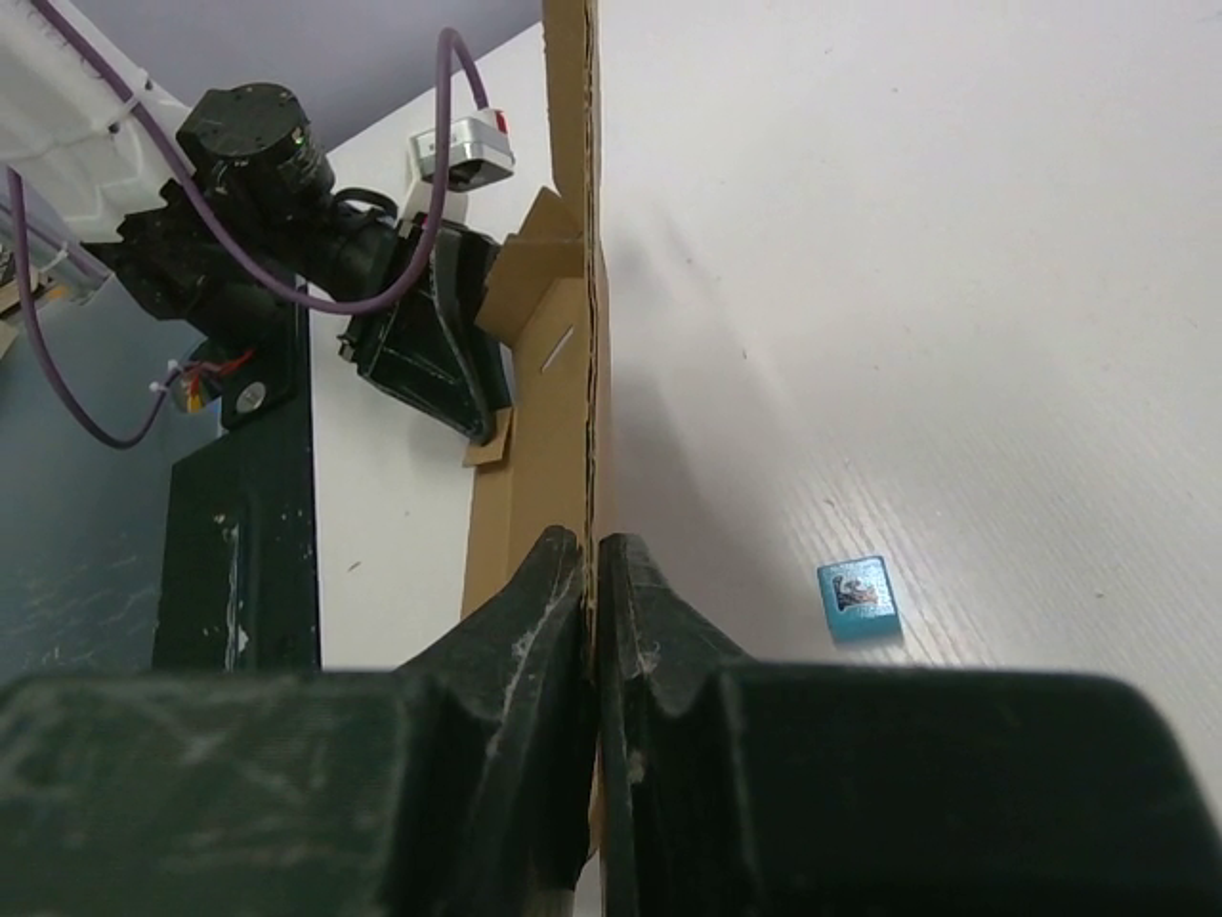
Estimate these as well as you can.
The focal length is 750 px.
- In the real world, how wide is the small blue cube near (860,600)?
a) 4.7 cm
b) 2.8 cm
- b) 2.8 cm
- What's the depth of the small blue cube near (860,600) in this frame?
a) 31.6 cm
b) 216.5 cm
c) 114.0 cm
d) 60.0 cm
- a) 31.6 cm
